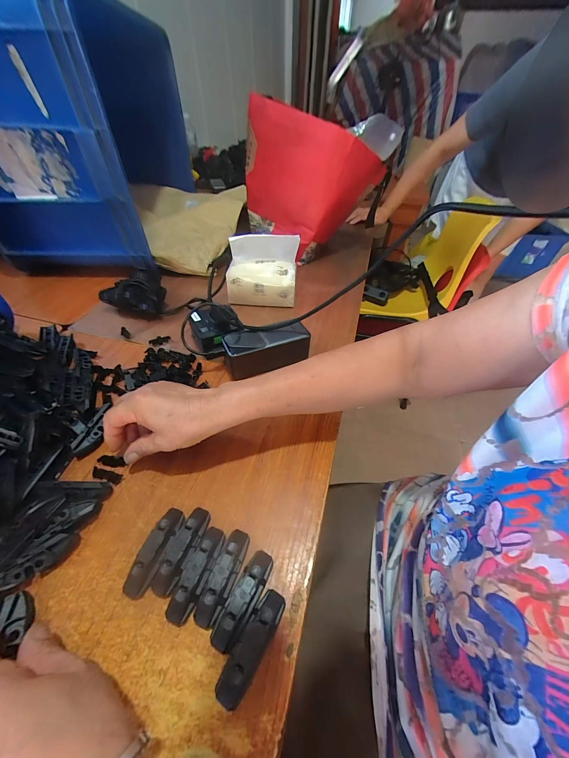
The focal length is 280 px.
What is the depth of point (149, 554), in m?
0.25
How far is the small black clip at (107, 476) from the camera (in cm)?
31.4
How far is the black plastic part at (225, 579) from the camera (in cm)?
24.6
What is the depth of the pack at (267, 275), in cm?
53.0
